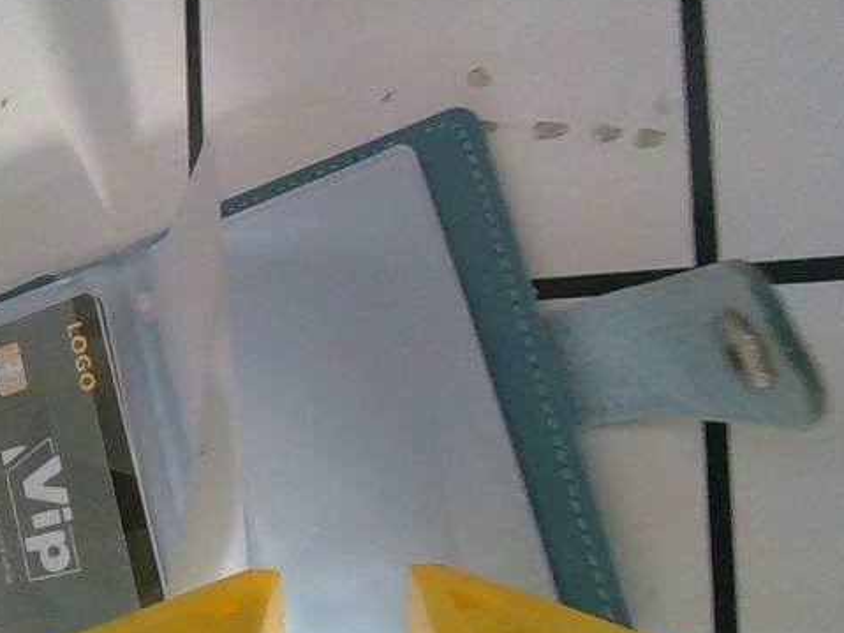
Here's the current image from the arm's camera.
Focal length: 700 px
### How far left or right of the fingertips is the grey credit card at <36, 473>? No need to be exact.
Best guess: 7 centimetres to the left.

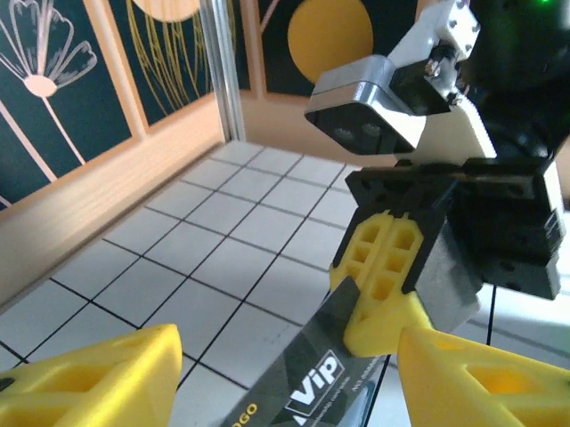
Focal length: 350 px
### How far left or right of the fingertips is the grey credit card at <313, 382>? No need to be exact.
Best guess: 1 centimetre to the right.

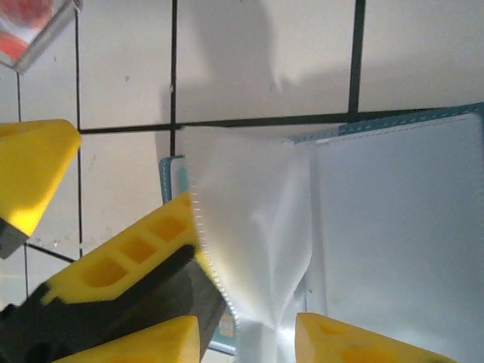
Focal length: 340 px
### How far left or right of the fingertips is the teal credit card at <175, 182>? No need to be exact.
Best guess: 4 centimetres to the left.

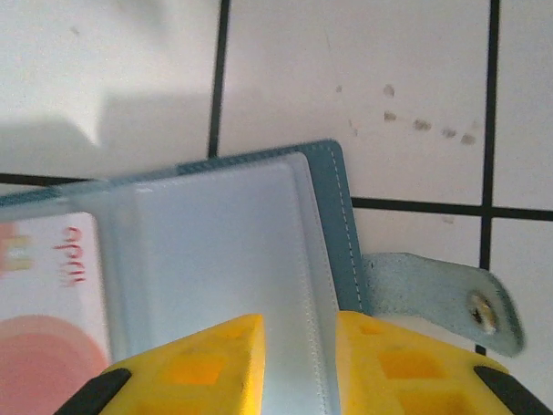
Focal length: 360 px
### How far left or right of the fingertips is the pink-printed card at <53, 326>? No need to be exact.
Best guess: 8 centimetres to the left.

